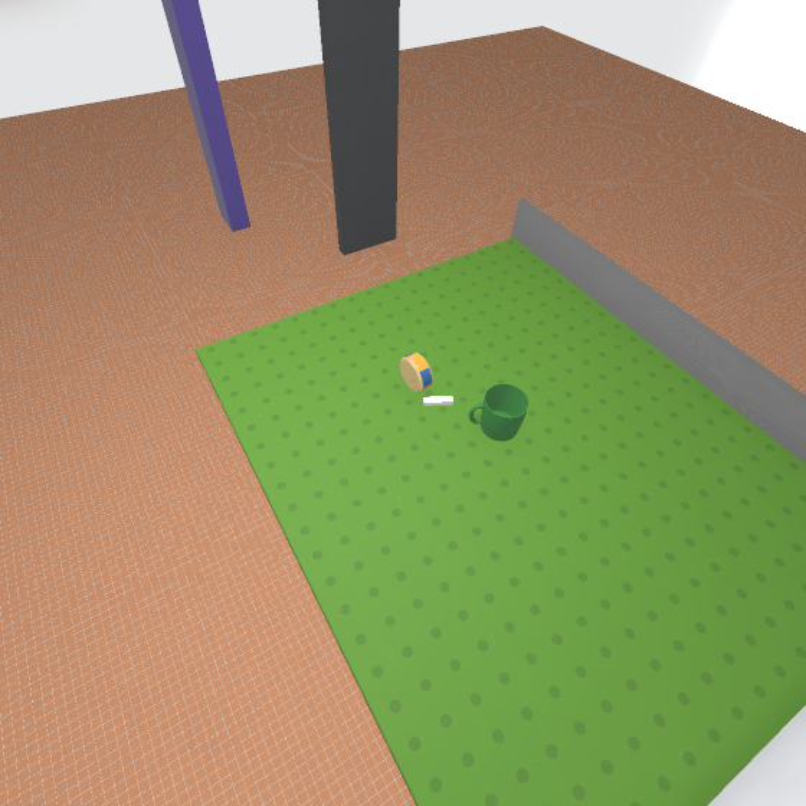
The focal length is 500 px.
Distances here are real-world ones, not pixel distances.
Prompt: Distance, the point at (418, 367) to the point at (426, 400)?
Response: About 8.0 centimetres

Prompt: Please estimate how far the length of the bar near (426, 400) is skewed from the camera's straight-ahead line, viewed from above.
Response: About 85 deg

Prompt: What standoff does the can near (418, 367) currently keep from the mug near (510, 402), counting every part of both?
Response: About 11.5 centimetres

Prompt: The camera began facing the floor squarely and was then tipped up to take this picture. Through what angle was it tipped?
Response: About 39 deg

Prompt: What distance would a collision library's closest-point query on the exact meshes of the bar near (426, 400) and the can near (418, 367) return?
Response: About 1.4 centimetres

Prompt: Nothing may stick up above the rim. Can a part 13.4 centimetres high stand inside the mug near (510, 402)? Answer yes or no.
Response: No

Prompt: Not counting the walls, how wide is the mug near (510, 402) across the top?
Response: About 8.6 centimetres

